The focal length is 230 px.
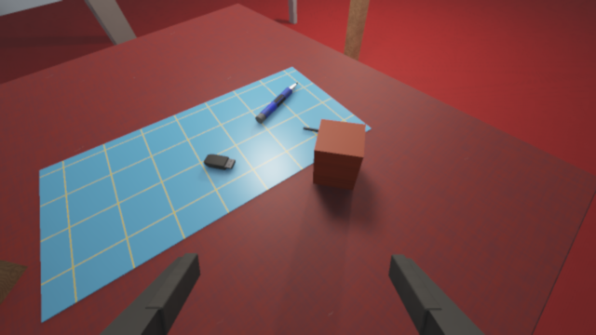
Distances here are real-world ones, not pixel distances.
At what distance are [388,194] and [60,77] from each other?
24.67 inches

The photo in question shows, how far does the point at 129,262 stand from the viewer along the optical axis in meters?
0.233

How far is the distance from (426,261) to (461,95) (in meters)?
1.829

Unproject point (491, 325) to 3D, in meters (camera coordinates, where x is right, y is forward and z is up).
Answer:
(0.164, 0.194, -0.134)

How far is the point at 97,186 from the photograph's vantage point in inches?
11.41

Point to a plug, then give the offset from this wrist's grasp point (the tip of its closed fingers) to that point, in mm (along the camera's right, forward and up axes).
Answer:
(219, 162), offset (-99, 182, 54)

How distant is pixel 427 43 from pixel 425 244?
7.910 feet

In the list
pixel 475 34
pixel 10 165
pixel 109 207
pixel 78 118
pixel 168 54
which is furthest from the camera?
pixel 475 34

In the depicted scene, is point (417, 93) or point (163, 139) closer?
point (163, 139)

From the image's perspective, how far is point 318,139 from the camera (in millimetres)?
239

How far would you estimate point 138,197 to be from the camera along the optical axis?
0.913ft

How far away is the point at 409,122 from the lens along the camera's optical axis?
340mm

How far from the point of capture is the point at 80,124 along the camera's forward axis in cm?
36.2

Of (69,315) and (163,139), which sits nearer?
(69,315)

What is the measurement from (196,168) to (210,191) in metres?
0.043

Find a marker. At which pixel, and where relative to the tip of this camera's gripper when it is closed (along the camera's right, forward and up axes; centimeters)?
(275, 103), offset (-3.4, 24.3, 14.6)

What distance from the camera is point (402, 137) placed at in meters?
0.323

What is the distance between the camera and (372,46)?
2.051 metres

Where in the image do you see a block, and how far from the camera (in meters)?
[338,154], 0.227 meters

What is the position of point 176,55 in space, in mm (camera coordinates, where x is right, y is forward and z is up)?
(-254, 479, 234)
